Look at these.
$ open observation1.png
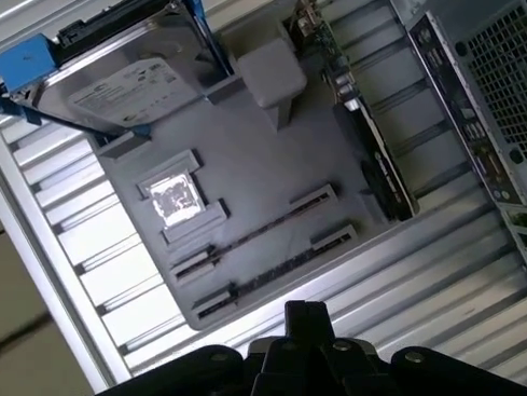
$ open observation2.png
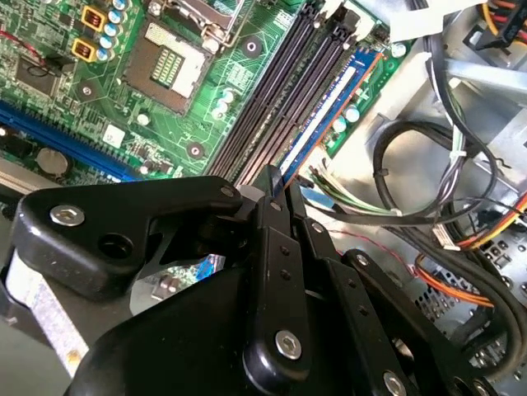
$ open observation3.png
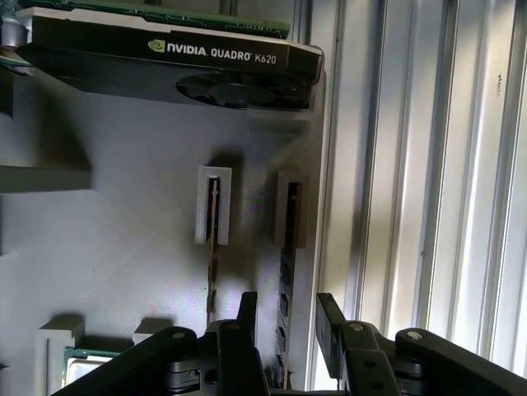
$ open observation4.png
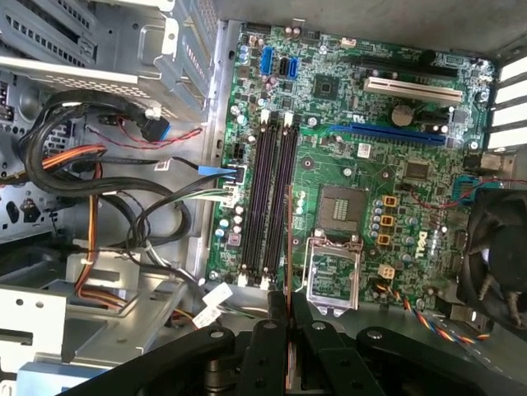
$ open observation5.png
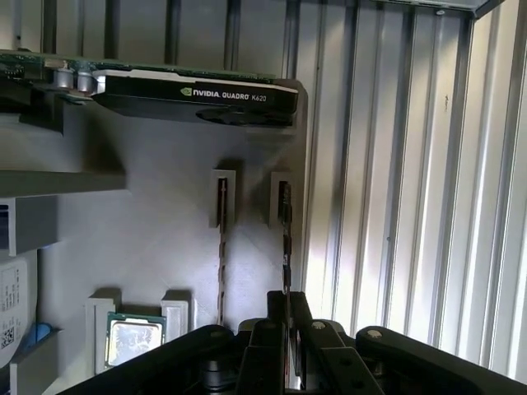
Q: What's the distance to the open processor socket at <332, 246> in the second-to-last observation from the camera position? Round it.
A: 31 centimeters.
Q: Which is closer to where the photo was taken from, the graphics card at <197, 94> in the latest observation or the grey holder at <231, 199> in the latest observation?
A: The graphics card.
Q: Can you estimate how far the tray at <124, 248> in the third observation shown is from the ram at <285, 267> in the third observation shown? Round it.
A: 8 centimeters.
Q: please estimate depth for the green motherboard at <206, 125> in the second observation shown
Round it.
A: 21 centimeters.
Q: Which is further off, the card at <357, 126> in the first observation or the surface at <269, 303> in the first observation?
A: The surface at <269, 303> in the first observation.
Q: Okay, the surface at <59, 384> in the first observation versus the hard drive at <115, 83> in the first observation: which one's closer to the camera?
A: The hard drive at <115, 83> in the first observation.
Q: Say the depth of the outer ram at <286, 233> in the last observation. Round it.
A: 21 centimeters.
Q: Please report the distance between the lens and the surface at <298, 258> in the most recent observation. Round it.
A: 22 centimeters.
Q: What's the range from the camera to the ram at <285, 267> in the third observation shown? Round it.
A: 17 centimeters.
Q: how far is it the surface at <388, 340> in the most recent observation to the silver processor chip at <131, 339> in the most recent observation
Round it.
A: 17 centimeters.
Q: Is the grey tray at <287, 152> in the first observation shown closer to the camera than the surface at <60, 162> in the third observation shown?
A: No.
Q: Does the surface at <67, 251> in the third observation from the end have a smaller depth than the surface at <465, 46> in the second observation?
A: Yes.
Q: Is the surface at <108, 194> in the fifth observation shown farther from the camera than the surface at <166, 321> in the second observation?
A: Yes.
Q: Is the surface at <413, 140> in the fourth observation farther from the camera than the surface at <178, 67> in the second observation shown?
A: Yes.
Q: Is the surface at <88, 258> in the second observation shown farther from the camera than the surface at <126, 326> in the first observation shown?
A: No.
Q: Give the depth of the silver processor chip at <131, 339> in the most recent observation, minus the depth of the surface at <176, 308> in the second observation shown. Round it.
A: 14 centimeters.
